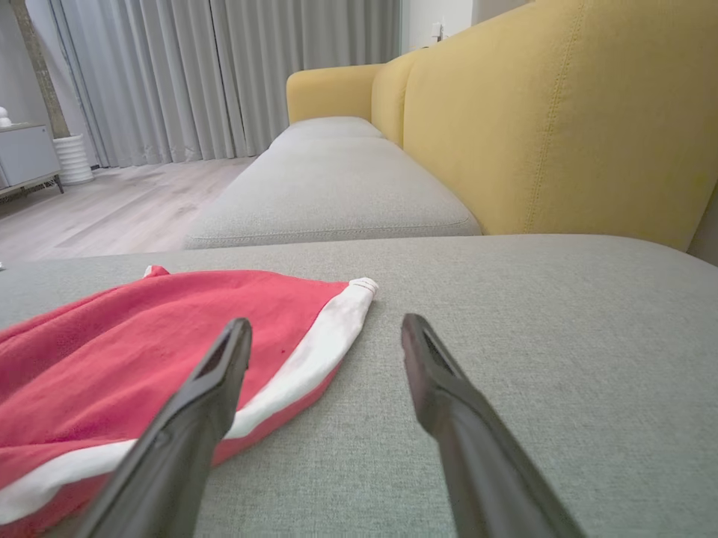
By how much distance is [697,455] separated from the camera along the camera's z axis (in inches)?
7.74

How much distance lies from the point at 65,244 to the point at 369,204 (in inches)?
66.12

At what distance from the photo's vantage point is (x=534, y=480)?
6.3cm

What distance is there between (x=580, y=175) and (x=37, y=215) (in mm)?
2775

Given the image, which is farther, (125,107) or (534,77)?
(125,107)

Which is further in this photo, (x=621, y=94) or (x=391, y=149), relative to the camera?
(x=391, y=149)

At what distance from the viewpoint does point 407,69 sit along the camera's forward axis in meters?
1.57

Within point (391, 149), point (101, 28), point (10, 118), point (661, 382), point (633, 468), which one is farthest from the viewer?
point (101, 28)

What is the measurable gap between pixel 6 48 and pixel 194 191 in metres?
1.91

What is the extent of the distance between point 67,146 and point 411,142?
288.1 cm

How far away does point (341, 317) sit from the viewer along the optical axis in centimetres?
27.2

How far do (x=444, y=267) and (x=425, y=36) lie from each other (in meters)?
2.56

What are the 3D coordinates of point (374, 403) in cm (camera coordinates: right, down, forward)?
(0.9, 8.2, 22.2)

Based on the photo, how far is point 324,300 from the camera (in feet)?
0.94

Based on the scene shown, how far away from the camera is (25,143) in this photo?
224.7 centimetres

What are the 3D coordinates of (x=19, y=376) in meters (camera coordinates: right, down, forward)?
(-0.206, 0.064, 0.197)

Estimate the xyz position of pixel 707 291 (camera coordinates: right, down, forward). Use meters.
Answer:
(0.317, 0.021, 0.356)

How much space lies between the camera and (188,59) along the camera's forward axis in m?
3.27

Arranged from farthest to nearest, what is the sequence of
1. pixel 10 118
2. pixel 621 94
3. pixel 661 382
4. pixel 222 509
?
pixel 10 118 → pixel 621 94 → pixel 661 382 → pixel 222 509

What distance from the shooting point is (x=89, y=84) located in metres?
3.26

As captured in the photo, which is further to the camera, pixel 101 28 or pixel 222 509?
pixel 101 28

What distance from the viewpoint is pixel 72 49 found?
10.272 ft

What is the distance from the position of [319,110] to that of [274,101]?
3.209ft
